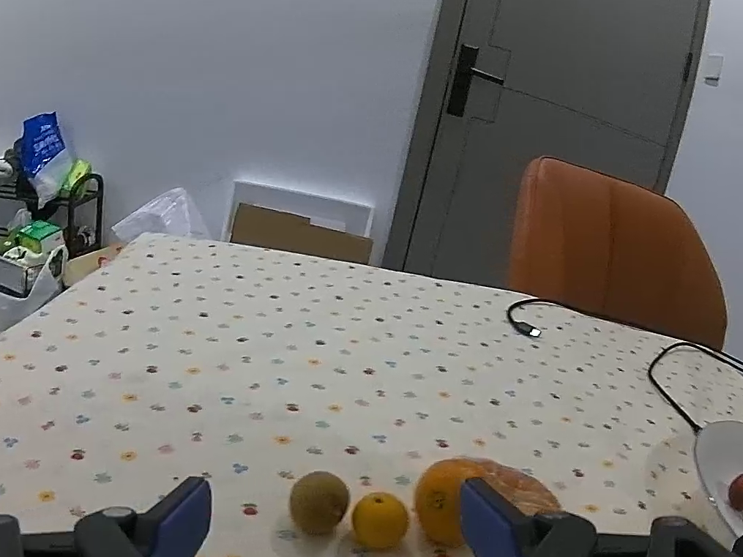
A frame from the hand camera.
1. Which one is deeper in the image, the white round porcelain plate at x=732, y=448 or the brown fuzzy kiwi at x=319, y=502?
The white round porcelain plate
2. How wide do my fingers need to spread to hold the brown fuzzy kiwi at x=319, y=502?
2.6 centimetres
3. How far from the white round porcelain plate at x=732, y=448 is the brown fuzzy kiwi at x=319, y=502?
30.6 centimetres
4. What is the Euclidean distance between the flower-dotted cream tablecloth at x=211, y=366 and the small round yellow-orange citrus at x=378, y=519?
16.2 centimetres
